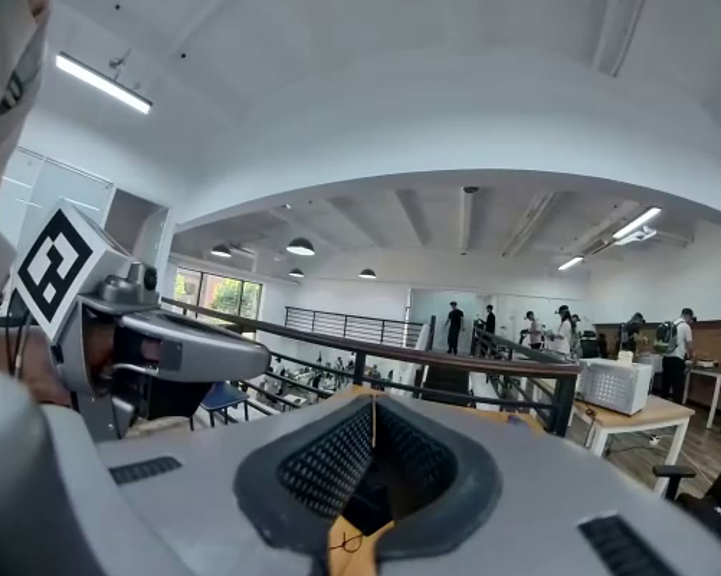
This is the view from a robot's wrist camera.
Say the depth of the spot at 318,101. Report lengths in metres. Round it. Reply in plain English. I'd say 1.9 m.
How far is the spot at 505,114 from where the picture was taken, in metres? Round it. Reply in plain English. I'd say 1.1 m.
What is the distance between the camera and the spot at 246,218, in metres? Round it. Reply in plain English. Roughly 4.8 m from the viewpoint.
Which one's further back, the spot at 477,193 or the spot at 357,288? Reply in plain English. Probably the spot at 357,288.
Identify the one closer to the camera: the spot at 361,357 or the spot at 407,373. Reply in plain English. The spot at 361,357.
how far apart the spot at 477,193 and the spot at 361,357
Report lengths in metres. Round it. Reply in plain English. approx 3.6 m
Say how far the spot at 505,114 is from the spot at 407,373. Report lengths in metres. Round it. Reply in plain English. The distance is about 4.4 m.
